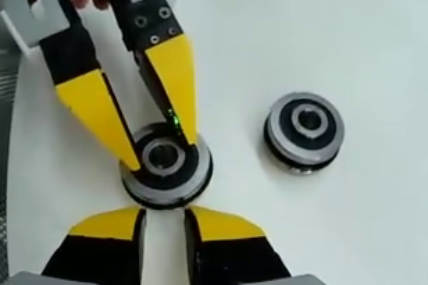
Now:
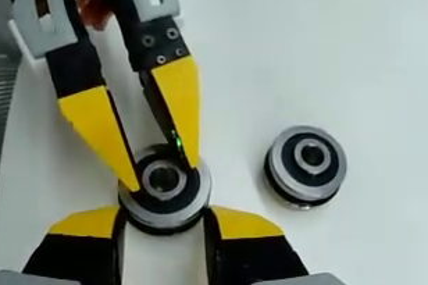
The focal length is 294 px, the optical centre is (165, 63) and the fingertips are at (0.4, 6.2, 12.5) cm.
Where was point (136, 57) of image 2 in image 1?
[130, 37]
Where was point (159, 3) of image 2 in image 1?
out of view
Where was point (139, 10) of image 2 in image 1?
out of view
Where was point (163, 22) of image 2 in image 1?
[154, 2]
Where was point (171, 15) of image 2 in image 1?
out of view
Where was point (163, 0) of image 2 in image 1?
out of view
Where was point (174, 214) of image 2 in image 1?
[174, 190]
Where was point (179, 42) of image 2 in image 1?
[172, 21]
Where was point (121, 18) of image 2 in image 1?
[113, 1]
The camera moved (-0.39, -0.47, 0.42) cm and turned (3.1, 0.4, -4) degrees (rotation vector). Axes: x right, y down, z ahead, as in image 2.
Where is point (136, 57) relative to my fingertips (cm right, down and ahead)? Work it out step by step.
In image 1: (130, 37)
Lens distortion: small
Without the rotation = (130, 37) rotated by (-3.1, -0.4, 4) degrees = (129, 51)
Disparity in x = 129 - 136 = -7 px, too small to triangulate
Estimated depth ≈ 13.1 cm
Right of the camera = (x - centre x) · depth / focal length = (136 - 165) · 13.1 / 294 = -1.3 cm
Down from the camera = (y - centre y) · depth / focal length = (57 - 63) · 13.1 / 294 = -0.3 cm
From the fingertips = (right, down, depth) - fingertips = (-1.3, -0.3, 13.1) - (0.4, 6.2, 12.5) = (-1.7, -6.5, 0.6) cm
Is that point where the fingertips would close? no
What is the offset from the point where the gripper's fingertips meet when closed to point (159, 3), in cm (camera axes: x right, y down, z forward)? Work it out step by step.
In image 1: out of view, so can't triangulate
Estimated depth ≈ 13.5 cm
Right of the camera = (x - centre x) · depth / focal length = (159 - 165) · 13.5 / 294 = -0.3 cm
Down from the camera = (y - centre y) · depth / focal length = (3 - 63) · 13.5 / 294 = -2.8 cm
From the fingertips = (right, down, depth) - fingertips = (-0.3, -2.8, 13.5) - (0.4, 6.2, 12.5) = (-0.7, -9.0, 1.0) cm
Is that point where the fingertips would close? no
